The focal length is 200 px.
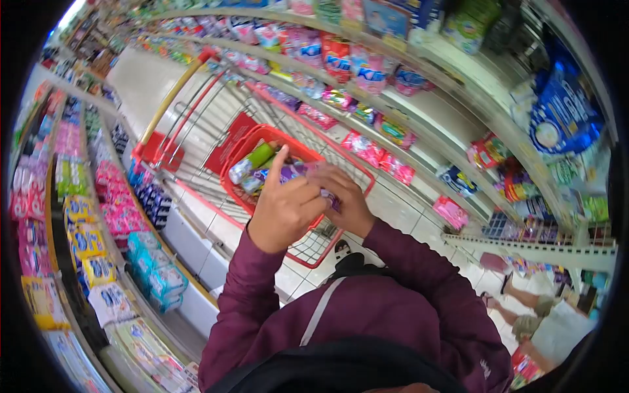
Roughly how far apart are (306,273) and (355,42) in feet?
4.314

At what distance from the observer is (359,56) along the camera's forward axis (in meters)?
0.463

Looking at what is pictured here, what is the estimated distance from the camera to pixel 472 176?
58.3cm

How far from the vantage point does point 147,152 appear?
3.253 ft

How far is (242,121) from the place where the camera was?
27.07 inches

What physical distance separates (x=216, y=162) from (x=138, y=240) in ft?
2.227

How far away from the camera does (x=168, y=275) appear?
0.725 metres

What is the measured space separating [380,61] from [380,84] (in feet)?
0.334

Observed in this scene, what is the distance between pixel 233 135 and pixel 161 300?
0.882 m

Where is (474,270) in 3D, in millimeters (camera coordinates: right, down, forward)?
(1295, 637, 1190)

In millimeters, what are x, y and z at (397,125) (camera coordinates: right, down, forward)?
(323, -271, 733)

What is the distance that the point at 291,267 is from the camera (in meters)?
1.243

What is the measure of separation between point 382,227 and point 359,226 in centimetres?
5.7

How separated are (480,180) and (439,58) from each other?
51.3 centimetres

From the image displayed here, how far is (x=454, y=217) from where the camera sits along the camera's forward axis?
1005 millimetres

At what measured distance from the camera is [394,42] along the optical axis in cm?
30.6

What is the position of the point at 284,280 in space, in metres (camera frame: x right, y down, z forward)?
(-0.223, 0.594, 1.264)

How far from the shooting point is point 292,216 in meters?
0.215
